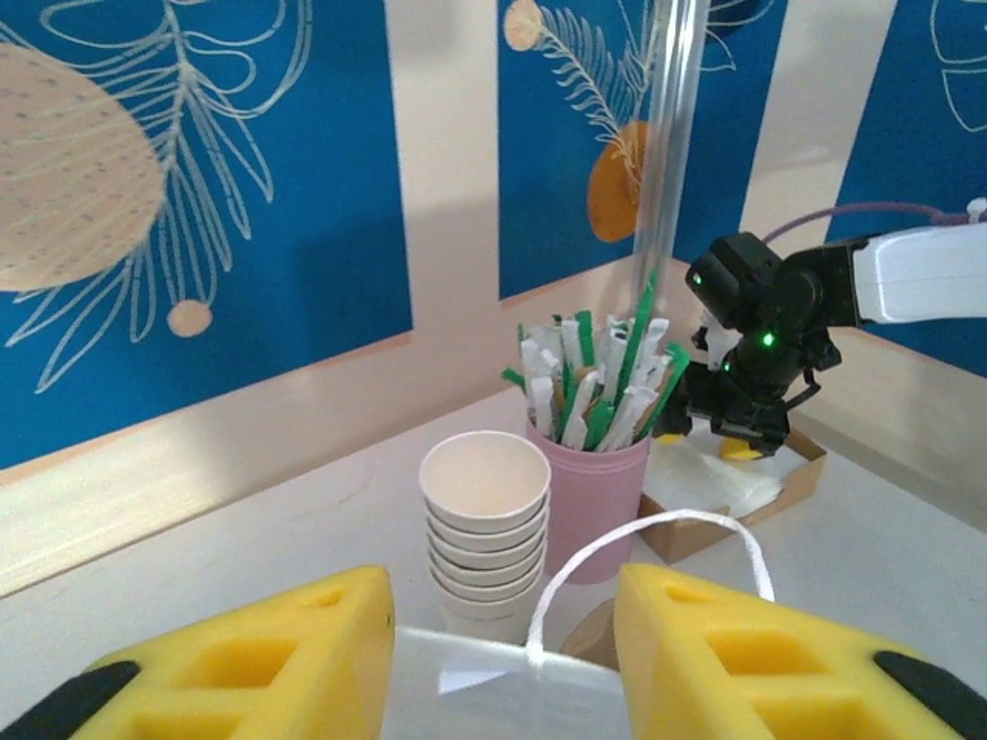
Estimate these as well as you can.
- Am I, at my fingertips, closer than 540 mm to the pink cup at (597, 486)?
- yes
